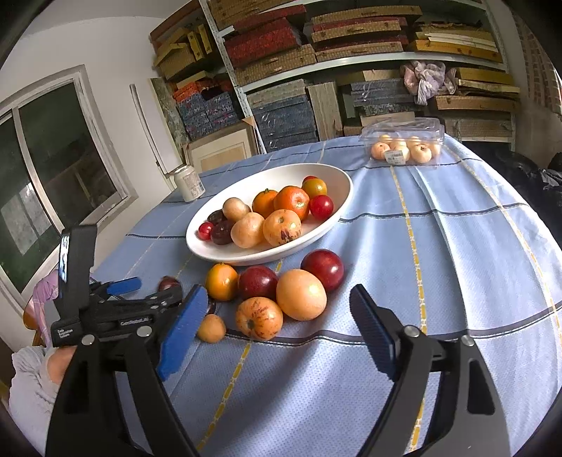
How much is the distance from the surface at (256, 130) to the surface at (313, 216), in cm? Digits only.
127

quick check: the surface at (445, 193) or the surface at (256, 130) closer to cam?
surface at (445, 193)

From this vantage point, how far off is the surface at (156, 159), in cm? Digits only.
139

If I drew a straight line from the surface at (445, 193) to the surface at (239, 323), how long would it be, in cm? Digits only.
32

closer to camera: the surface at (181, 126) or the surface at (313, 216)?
surface at (313, 216)

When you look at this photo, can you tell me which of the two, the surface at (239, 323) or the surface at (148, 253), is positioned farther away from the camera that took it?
surface at (148, 253)

